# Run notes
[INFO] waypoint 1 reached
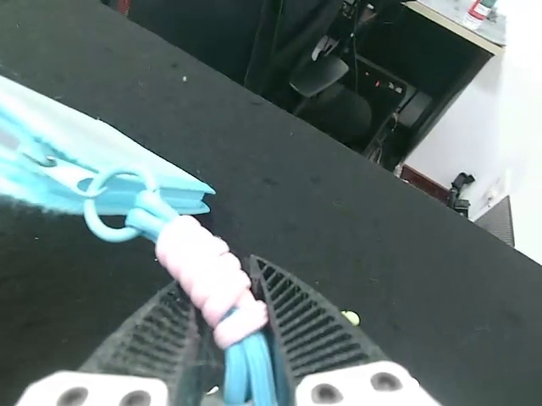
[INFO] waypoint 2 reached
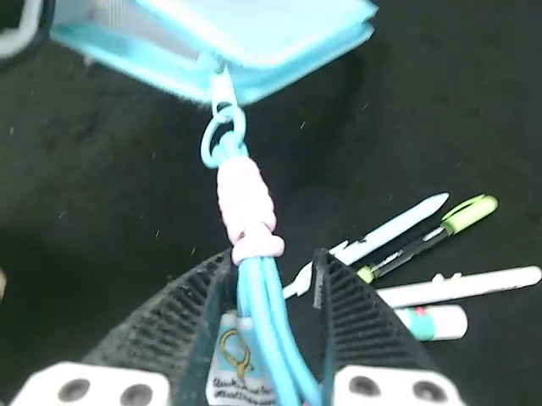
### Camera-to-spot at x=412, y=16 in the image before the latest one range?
approx. 128.7 cm

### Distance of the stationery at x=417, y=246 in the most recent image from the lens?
approx. 28.0 cm

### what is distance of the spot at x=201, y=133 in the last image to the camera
approx. 28.3 cm

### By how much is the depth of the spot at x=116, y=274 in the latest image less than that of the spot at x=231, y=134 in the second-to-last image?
12.5 cm

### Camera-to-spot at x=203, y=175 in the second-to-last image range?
approx. 33.5 cm

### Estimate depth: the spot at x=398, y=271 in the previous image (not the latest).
approx. 33.7 cm

